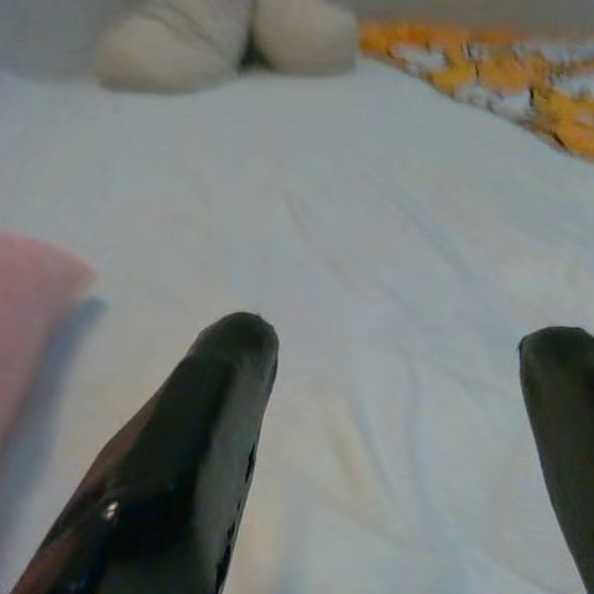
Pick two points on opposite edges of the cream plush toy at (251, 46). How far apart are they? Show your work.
True size ≈ 44.9 cm
Endpoints: (99, 46), (355, 46)
Apparent size = 355 - 99 = 256 px
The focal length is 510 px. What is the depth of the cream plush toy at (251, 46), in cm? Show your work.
Depth = focal length · true size / apparent size = 510 · 44.9 / 256 = 89.4 cm
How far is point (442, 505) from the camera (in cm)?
24.8
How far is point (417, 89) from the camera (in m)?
0.857
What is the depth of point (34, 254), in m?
0.273
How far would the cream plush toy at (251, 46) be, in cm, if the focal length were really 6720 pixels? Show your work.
Depth = focal length · true size / apparent size = 6720 · 44.9 / 256 = 1178.6 cm
